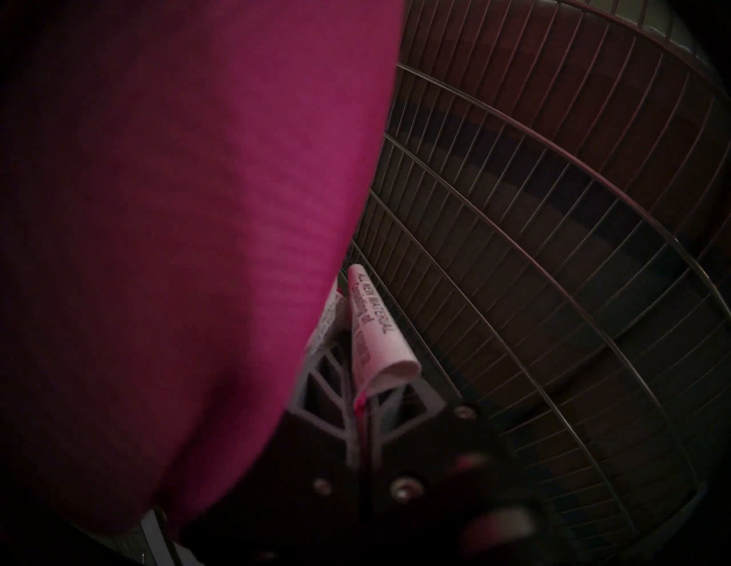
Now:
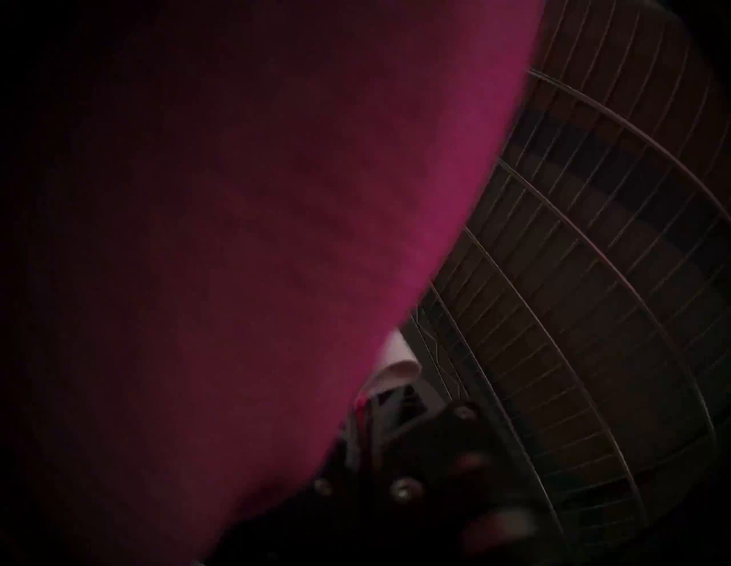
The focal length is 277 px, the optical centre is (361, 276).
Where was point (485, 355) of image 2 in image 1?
[412, 311]
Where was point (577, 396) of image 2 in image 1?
[481, 327]
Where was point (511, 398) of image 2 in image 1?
[436, 342]
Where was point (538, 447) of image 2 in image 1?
[462, 379]
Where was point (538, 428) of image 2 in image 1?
[459, 363]
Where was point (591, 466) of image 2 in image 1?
[506, 386]
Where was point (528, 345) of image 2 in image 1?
[440, 295]
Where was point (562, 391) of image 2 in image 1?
[470, 326]
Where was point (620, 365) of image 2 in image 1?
[506, 295]
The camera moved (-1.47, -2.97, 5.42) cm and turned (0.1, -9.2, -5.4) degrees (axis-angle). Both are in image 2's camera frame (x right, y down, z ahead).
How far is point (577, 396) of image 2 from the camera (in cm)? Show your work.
Match in image 1: (481, 327)
Lens distortion: too large to triangulate
Depth by eye ~ 18.7 cm
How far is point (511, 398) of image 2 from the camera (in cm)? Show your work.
Match in image 1: (436, 342)
Lens distortion: too large to triangulate
Depth by eye ~ 25.3 cm
